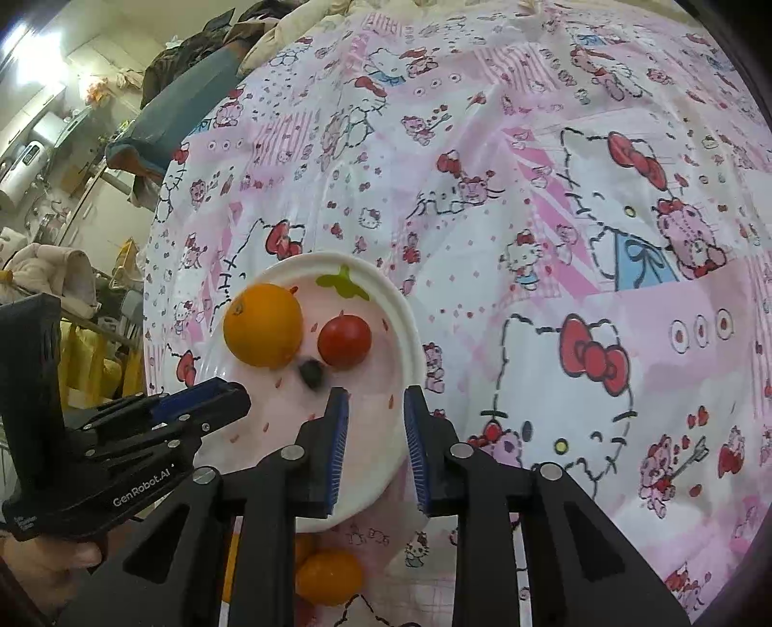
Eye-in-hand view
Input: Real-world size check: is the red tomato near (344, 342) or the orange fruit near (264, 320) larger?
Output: the orange fruit
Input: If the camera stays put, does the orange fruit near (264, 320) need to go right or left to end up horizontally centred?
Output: right
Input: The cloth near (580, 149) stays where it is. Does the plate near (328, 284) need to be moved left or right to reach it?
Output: right
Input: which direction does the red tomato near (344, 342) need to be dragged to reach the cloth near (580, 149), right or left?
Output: right
